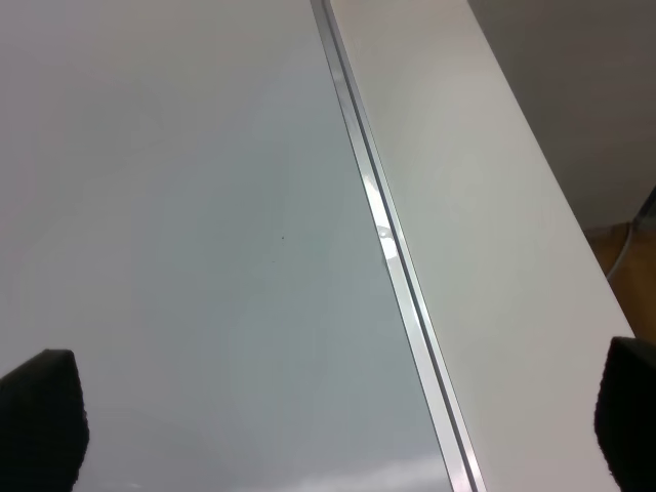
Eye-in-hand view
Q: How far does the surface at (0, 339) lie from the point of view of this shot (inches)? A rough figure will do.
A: 15 in.
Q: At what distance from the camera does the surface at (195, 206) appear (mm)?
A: 446 mm.
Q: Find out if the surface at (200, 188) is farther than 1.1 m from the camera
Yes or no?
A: No.
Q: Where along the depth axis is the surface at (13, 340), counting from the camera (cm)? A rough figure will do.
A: 38 cm.
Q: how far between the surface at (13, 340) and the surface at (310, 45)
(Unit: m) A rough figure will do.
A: 0.35 m.
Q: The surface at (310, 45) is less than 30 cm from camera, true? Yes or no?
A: No.
